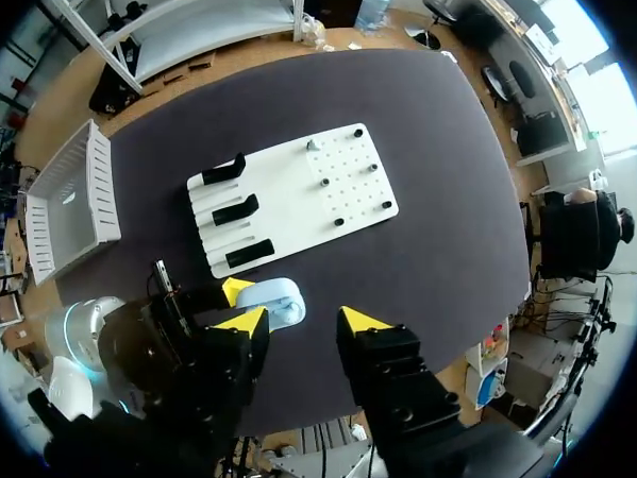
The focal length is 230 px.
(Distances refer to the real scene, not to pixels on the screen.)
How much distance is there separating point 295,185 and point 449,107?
381 millimetres

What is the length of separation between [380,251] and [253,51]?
4.919 ft

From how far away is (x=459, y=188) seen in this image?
361mm

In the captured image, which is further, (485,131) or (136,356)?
(485,131)

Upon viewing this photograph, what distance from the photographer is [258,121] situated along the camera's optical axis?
0.32 meters

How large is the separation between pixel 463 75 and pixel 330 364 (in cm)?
72.6

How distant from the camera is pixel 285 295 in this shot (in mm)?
152

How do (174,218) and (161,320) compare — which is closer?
(161,320)

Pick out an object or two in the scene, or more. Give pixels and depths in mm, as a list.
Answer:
- board [303, 189]: 317 mm
- case [275, 302]: 162 mm

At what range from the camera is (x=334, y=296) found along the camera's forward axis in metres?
0.33

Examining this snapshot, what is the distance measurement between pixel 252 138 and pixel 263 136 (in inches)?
0.67

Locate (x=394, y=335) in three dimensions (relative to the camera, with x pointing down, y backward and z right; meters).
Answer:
(0.038, -0.079, 0.030)

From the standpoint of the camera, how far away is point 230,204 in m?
0.30

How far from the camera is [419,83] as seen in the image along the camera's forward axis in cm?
35.5

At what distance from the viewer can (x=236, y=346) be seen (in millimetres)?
77

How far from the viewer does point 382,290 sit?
340 mm

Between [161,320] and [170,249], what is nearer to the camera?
[161,320]

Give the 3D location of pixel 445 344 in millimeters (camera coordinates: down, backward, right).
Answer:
(210, -356, 249)
